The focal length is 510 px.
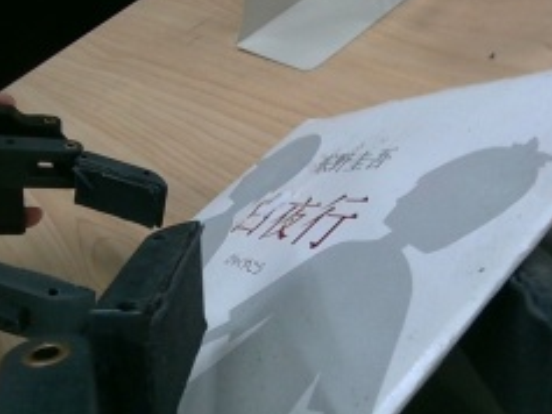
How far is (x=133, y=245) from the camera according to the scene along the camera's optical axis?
27.1cm

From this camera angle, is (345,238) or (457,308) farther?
(345,238)

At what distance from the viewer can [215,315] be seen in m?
0.14

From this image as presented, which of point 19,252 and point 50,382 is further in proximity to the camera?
point 19,252

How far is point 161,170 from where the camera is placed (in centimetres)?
31.2

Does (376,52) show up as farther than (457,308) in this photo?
Yes

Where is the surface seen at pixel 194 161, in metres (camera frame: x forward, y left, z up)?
(0.306, 0.049, 0.027)

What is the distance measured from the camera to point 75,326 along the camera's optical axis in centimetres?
15.8

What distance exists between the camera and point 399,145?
0.15m

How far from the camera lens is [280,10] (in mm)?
402

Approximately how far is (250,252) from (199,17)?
357 mm

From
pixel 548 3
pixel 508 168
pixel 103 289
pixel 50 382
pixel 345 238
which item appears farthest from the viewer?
pixel 548 3

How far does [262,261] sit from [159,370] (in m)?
0.08

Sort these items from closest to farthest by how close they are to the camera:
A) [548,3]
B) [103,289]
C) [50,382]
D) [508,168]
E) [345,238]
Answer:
[50,382] < [508,168] < [345,238] < [103,289] < [548,3]

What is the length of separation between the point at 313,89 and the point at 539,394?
265 mm

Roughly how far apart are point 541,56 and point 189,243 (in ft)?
0.80

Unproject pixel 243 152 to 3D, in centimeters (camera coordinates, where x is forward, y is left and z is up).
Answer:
(29.6, 1.9, 3.1)

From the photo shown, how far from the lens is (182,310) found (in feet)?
0.27

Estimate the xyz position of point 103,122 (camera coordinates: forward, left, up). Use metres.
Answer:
(0.387, 0.130, 0.064)

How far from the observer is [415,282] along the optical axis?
0.271 ft

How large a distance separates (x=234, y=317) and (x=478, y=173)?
0.07 m

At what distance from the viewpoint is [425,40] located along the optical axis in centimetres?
31.0

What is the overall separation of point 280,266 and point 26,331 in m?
0.09
